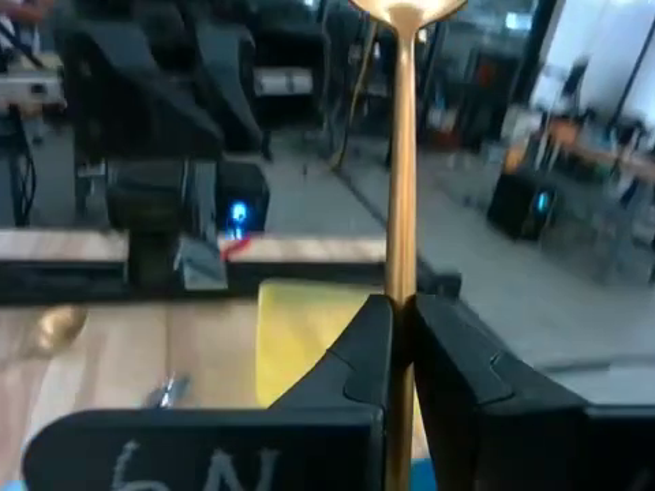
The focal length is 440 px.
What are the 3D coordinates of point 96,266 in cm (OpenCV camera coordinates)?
(-27.7, 2.5, 55.9)

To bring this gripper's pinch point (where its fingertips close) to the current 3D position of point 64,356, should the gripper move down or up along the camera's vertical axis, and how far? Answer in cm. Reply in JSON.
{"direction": "down", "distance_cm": 8.7}

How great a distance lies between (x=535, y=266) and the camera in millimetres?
3024

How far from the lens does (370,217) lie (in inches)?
133.67

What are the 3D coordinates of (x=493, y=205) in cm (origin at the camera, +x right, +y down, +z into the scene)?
(139.9, -34.0, 362.9)

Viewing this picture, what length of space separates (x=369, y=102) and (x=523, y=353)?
3.39 m

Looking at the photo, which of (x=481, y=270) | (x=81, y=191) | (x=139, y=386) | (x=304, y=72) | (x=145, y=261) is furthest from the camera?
(x=481, y=270)

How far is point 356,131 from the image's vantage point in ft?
15.89

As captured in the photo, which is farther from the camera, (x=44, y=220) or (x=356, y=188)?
(x=356, y=188)

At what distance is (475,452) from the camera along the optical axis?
0.206ft

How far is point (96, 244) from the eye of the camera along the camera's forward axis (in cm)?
64.1

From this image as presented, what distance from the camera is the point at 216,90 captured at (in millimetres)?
195

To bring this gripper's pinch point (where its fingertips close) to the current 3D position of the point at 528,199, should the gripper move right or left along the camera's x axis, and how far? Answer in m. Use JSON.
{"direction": "right", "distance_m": 1.532}

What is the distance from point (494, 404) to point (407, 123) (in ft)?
0.25

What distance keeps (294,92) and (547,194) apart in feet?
11.43

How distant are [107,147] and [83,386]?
293 millimetres

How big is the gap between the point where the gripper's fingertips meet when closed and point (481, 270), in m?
2.88

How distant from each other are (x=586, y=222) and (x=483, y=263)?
1.17 m

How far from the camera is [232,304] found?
0.56 m

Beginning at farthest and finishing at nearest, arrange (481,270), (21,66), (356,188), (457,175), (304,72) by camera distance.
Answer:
(457,175), (356,188), (481,270), (304,72), (21,66)

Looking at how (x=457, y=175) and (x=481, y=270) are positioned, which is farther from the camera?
(x=457, y=175)

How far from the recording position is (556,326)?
2318 millimetres

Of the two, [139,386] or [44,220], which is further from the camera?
[44,220]

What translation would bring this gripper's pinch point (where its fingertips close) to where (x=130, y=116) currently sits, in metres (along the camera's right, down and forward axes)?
(-0.103, -0.072, 0.085)

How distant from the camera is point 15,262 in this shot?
1.788 feet

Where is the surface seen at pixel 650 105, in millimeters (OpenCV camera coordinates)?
(2702, -1173, 3445)

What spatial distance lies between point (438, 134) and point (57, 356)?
17.566 feet
